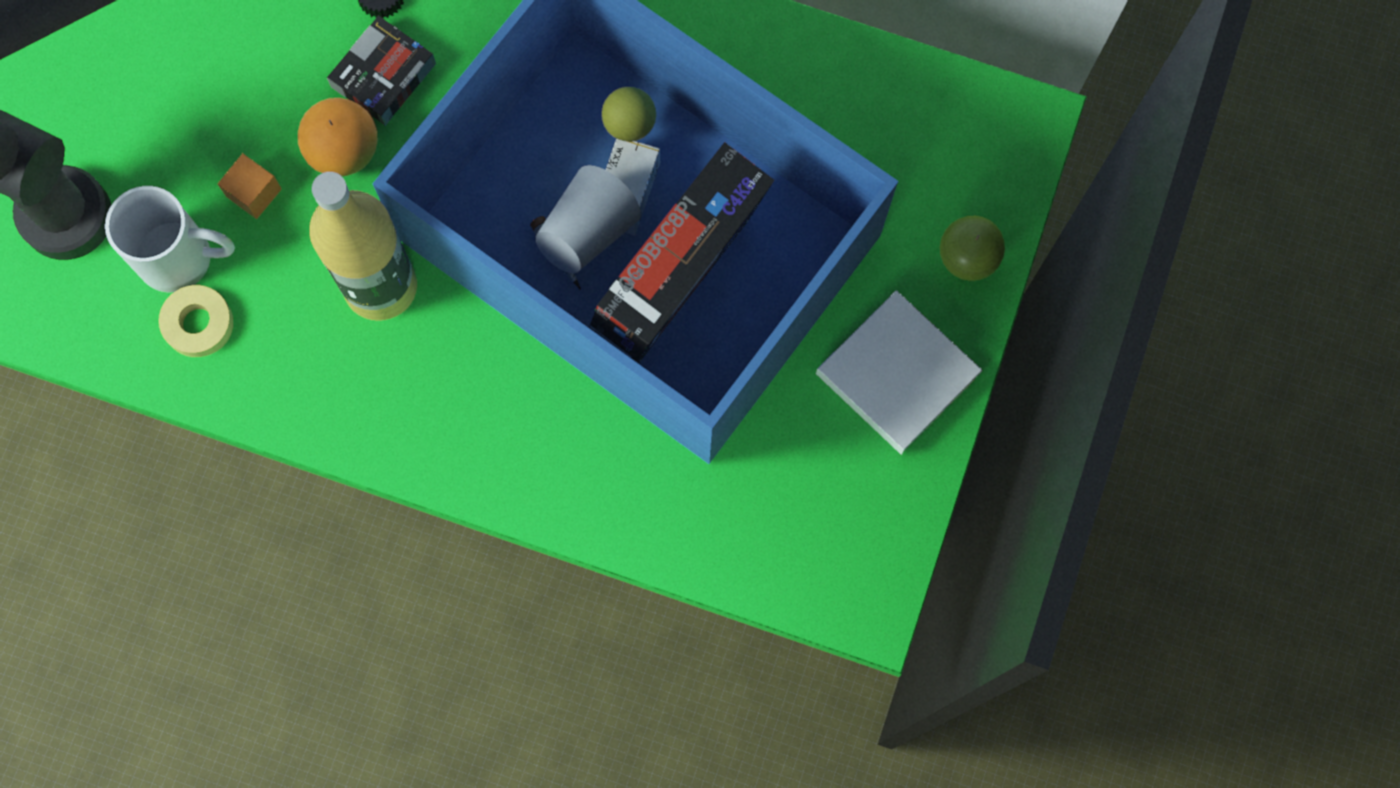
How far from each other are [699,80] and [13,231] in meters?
0.726

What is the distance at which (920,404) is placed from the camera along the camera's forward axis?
6.492 feet

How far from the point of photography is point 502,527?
77.48 inches

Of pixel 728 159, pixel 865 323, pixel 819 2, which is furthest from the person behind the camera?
pixel 819 2

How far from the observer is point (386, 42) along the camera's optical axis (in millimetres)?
2055

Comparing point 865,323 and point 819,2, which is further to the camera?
point 819,2

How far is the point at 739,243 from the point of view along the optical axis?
6.677ft

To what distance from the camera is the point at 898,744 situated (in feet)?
8.375

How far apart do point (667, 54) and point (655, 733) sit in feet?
3.481

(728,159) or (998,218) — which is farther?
(998,218)

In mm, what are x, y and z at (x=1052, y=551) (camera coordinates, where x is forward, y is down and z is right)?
(1577, 126, 282)

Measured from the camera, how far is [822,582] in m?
1.959

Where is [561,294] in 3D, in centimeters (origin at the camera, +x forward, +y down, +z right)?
(202.1, -10.2, -14.2)

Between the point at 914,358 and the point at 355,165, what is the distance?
1.972ft

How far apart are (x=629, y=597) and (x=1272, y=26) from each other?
49.83 inches

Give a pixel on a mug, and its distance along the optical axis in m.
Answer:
(154, 232), 2.031 m

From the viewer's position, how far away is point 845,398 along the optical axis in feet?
6.530

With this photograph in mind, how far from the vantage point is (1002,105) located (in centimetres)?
207.6

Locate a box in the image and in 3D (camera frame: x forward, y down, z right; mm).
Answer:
[680,253], at (1857, -132, -18)
